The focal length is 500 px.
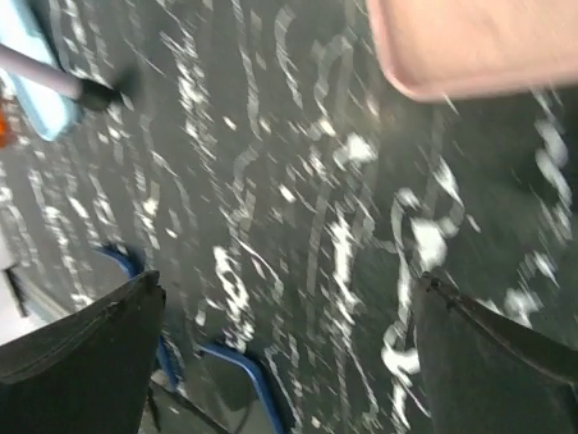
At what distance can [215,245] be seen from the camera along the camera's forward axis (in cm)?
32.5

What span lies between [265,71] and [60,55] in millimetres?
213

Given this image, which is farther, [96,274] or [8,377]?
[96,274]

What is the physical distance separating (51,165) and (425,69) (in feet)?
1.323

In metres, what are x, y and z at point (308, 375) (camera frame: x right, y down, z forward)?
(0.012, 0.099, 0.311)

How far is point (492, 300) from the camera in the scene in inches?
7.73

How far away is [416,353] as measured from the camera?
239mm

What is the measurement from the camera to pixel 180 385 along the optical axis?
47.6cm

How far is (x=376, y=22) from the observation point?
0.179 m

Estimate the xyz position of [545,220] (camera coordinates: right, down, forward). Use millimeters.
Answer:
(87, 1, 169)

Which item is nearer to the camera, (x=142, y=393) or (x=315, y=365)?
(x=142, y=393)

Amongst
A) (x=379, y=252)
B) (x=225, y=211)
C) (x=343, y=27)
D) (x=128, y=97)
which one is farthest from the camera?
(x=128, y=97)

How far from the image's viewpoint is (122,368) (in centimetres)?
11.4

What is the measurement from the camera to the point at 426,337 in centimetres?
13.1

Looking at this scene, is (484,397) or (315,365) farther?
(315,365)

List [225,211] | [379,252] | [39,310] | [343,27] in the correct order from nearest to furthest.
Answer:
[343,27]
[379,252]
[225,211]
[39,310]

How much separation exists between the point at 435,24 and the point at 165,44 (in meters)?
0.162

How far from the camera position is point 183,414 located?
1.687 ft

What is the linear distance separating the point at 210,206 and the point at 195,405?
0.804 ft

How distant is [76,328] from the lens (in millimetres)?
99

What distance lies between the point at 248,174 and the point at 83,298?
394 millimetres

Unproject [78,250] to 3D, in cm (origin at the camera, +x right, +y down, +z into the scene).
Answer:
(-21.8, 3.4, 51.9)

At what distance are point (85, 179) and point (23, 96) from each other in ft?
0.282
